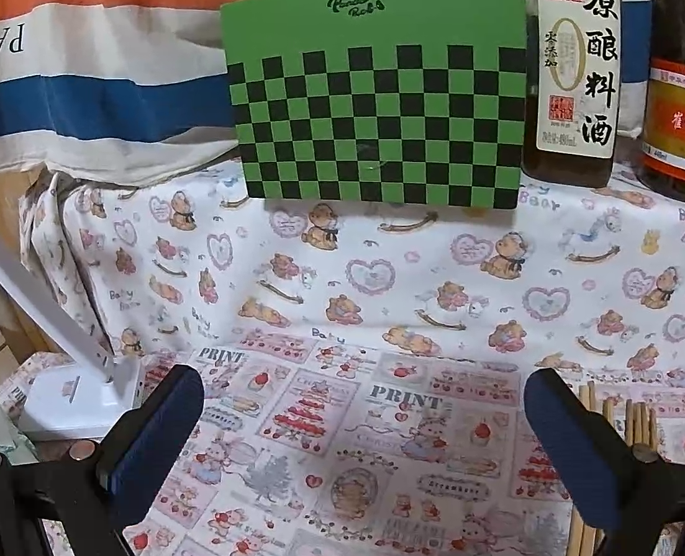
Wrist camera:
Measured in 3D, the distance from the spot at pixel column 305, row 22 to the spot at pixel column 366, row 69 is 4.5 cm.
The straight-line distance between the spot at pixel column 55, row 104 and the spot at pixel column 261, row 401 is 33.9 cm.
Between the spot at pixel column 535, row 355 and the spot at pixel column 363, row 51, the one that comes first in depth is the spot at pixel column 363, row 51.
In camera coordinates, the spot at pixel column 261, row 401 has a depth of 28.2 cm.
